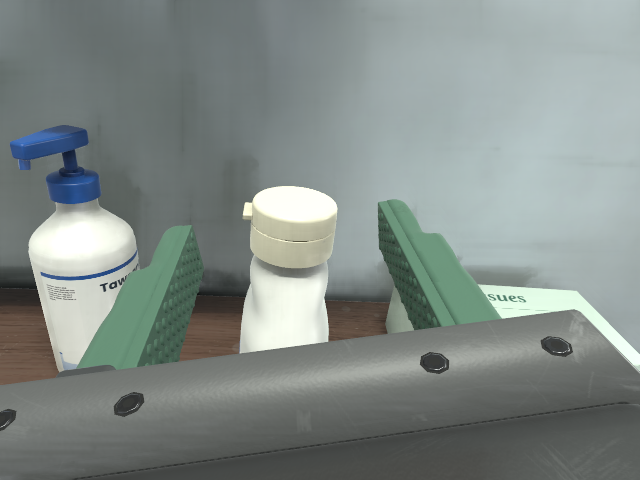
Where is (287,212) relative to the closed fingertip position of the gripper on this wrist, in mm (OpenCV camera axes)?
(-2, -10, 20)

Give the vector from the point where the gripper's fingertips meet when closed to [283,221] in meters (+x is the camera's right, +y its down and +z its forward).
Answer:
(-0.004, -0.006, 0.016)

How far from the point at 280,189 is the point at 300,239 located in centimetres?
3.5

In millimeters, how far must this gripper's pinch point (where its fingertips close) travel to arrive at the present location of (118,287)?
214

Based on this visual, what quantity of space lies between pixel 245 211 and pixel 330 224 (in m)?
0.039

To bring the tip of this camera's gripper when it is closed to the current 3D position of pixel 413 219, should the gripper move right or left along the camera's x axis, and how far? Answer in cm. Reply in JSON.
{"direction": "right", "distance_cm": 4.4}

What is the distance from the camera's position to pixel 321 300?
20.3 cm

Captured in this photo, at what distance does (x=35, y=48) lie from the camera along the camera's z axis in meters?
0.358

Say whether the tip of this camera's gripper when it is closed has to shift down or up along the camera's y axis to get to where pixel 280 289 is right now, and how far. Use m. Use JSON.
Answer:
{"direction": "down", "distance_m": 0.024}

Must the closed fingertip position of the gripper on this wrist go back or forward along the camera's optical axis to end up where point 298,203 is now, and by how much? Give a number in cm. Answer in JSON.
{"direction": "forward", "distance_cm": 3.0}

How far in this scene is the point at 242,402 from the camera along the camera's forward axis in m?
0.067

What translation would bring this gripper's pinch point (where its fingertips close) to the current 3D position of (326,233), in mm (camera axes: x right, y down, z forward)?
(15, -1, 26)

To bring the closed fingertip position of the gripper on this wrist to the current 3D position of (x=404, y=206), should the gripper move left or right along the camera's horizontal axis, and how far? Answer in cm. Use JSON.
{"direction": "right", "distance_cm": 4.2}

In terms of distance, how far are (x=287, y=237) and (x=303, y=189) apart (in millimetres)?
36

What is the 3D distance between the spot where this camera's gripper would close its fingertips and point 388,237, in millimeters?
41

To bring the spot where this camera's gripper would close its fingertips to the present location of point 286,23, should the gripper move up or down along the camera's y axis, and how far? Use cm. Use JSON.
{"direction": "up", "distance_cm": 18.5}

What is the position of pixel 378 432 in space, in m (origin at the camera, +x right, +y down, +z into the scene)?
(0.008, 0.028, 0.061)

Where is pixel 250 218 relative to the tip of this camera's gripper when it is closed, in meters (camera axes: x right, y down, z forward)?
(-0.019, -0.008, 0.027)

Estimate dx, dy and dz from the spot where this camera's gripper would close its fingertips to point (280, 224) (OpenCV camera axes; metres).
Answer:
(-0.005, -0.005, 0.017)

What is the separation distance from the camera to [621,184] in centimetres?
46.9
